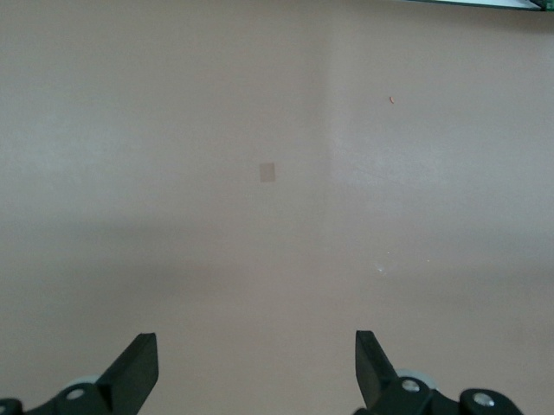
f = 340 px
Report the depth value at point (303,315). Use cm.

Approximately 55cm.

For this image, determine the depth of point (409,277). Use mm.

Depth: 556mm.

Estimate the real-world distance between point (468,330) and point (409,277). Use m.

That's roughly 0.14m.

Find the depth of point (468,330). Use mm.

Somewhere near 569mm.

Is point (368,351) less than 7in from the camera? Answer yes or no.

Yes.

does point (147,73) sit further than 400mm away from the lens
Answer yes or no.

Yes.

